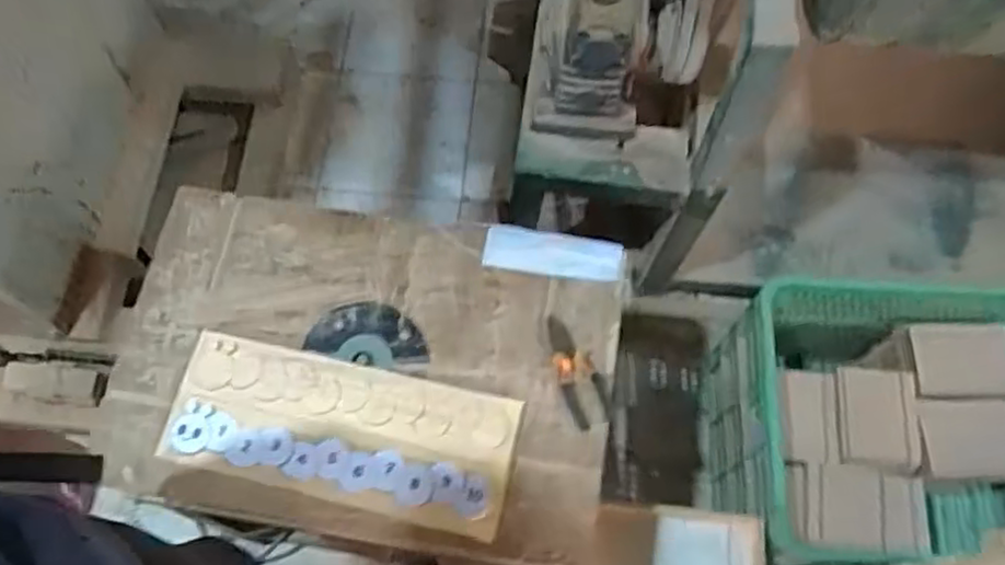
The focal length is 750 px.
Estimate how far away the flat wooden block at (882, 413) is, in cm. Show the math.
Edge pixels: (880, 369), (880, 468)
Real span: about 14.8 cm
Apparent span = 468 - 369 = 99 px
Depth = focal length * real span / apparent span = 750 * 14.8 / 99 = 112.1 cm
